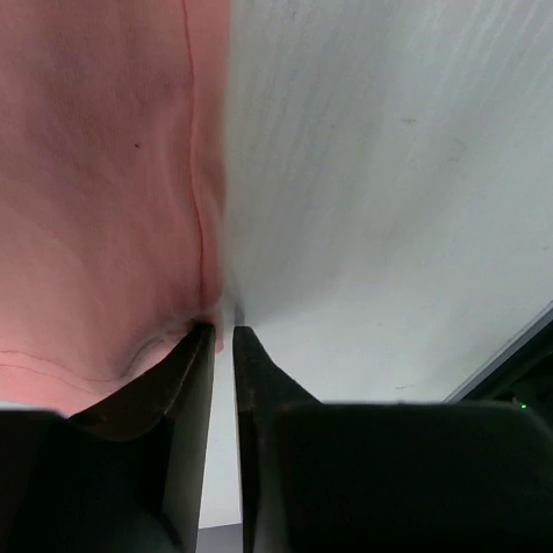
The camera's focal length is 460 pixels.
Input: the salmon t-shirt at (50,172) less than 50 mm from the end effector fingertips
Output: no
